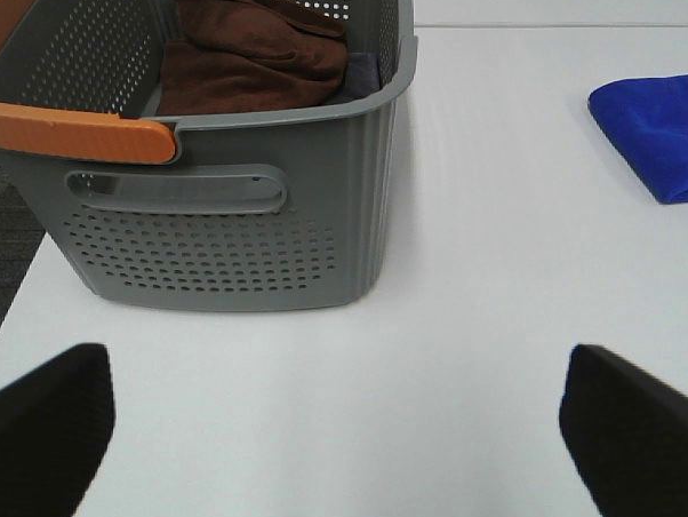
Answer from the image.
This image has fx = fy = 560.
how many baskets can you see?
there's one basket.
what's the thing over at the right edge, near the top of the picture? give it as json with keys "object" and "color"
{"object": "folded cloth", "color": "blue"}
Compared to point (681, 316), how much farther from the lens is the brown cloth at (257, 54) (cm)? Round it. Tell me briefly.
Roughly 16 centimeters farther from the camera.
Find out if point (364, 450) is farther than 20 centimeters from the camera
yep
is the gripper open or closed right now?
it's open, with the two black fingers wide apart.
